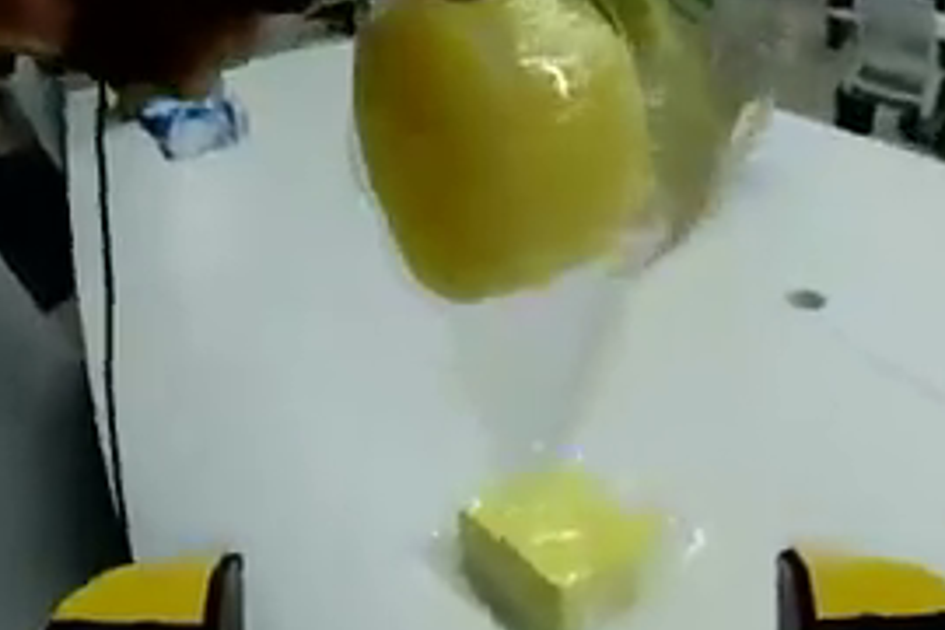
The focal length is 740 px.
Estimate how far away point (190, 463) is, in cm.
45.9
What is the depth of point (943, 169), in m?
1.020
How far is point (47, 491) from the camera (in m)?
0.378
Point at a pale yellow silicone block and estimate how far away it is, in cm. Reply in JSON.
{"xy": [558, 554], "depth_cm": 34.6}
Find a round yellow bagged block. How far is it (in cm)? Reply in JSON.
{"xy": [495, 106], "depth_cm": 14.7}
